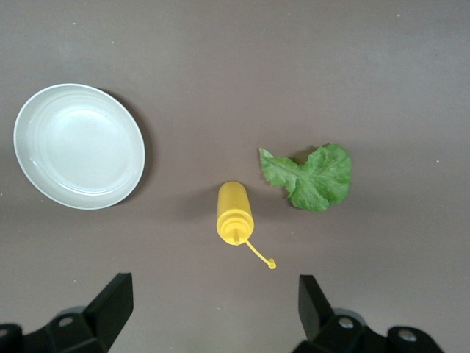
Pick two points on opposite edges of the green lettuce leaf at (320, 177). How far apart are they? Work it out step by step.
Physical size: about 14.2 cm
Endpoints: (268, 181), (350, 175)
Apparent size = sqrt((350 - 268)^2 + (181 - 175)^2) = 82 px
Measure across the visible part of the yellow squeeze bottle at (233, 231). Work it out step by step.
Physical size: about 4.6 cm
Endpoints: (220, 237), (254, 223)
Apparent size = sqrt((254 - 220)^2 + (237 - 223)^2) = 37 px
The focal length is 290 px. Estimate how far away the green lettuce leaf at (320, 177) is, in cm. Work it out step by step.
Depth = focal length * physical size / apparent size = 290 * 14.2 / 82 = 50.2 cm
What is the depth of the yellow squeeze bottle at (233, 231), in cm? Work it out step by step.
Depth = focal length * physical size / apparent size = 290 * 4.6 / 37 = 36.1 cm
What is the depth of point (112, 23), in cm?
41.3
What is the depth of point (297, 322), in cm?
57.6
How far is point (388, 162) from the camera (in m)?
0.488
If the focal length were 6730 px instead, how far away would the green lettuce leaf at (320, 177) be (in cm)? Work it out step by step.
Depth = focal length * physical size / apparent size = 6730 * 14.2 / 82 = 1165.4 cm
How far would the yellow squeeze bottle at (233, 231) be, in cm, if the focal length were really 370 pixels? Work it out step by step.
Depth = focal length * physical size / apparent size = 370 * 4.6 / 37 = 46.0 cm
